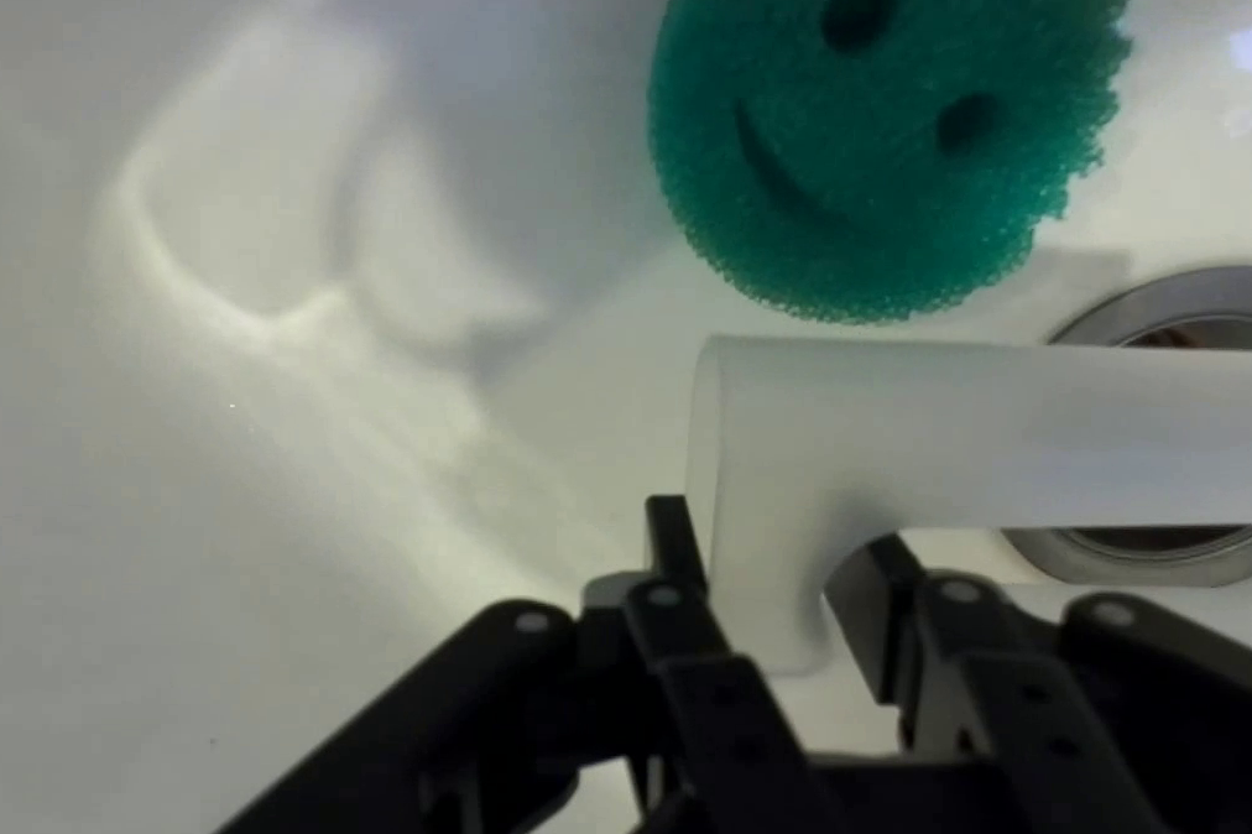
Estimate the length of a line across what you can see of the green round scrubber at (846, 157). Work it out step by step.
True span ≈ 9.6 cm
Endpoints: (653, 157), (1099, 157)
Span in pixels = 1099 - 653 = 446 px
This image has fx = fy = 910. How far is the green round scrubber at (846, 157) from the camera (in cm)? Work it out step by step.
Distance from the camera = focal length * true span / span in pixels = 910 * 9.6 / 446 = 19.6 cm
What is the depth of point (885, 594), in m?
0.137
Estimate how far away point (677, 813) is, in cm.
8.8
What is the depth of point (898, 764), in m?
0.096
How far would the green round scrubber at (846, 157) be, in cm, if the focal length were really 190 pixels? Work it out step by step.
Distance from the camera = focal length * true span / span in pixels = 190 * 9.6 / 446 = 4.1 cm
